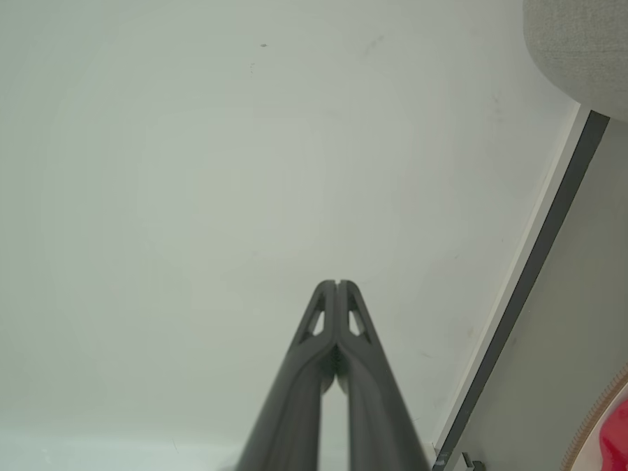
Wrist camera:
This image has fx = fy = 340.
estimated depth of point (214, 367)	840 mm
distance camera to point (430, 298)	741 mm
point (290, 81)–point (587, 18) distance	413 mm
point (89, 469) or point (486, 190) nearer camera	point (486, 190)
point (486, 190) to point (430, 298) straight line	259 mm
